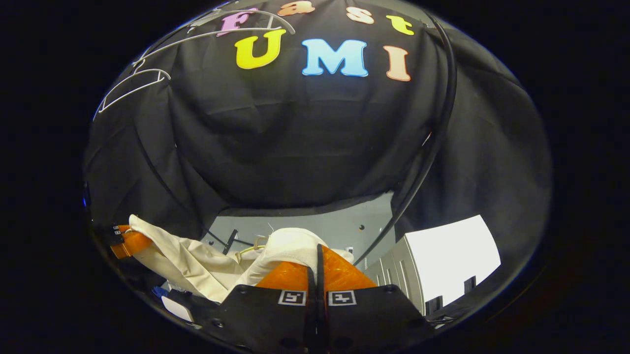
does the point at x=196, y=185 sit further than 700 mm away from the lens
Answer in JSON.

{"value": true}

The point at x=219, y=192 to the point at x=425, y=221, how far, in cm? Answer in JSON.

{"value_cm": 153}

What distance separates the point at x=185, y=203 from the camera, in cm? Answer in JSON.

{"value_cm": 84}

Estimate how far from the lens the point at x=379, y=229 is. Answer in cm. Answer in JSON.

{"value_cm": 107}

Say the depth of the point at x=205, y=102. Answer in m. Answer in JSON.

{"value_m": 0.62}

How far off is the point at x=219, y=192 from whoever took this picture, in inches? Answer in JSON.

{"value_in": 41}

